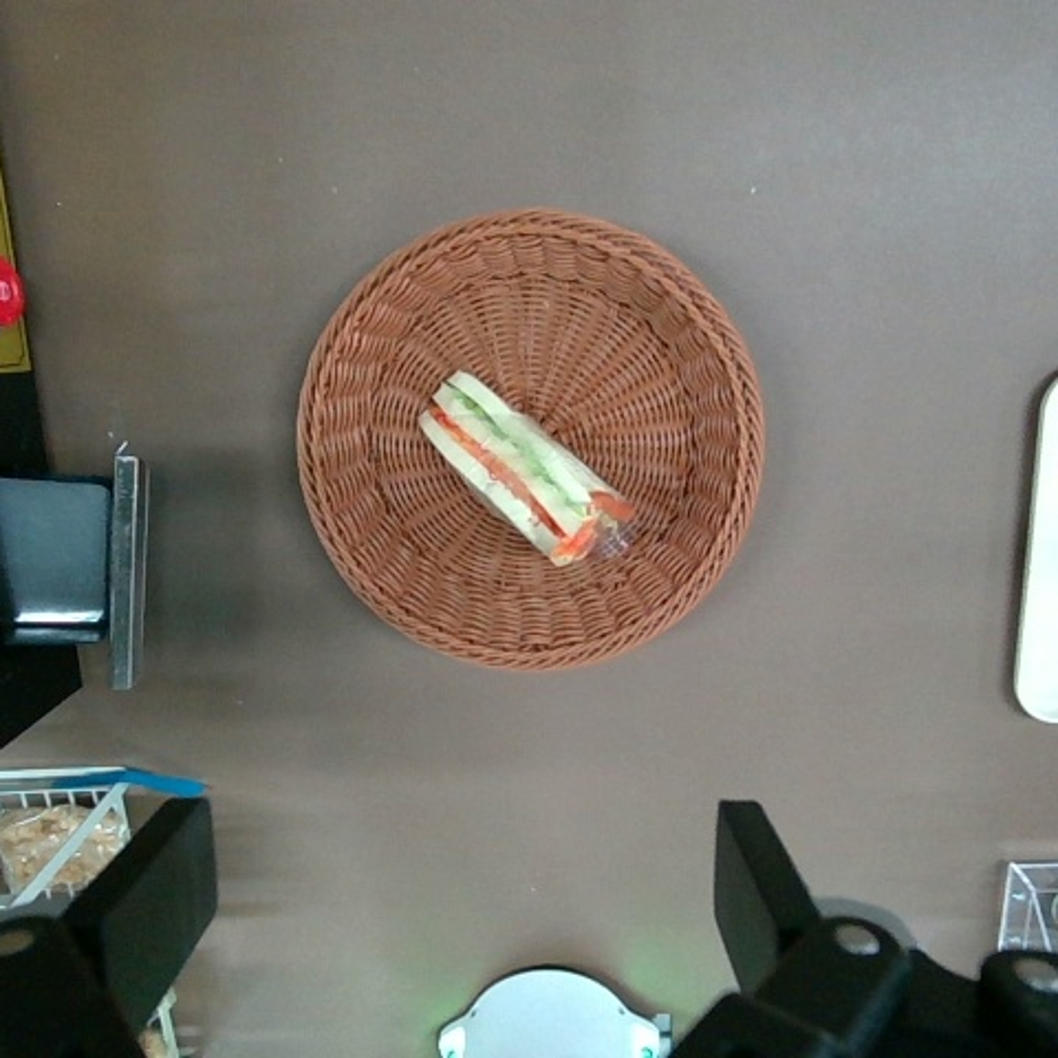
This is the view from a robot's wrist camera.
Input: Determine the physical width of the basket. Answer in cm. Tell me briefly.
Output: Around 29.2 centimetres, I'd say.
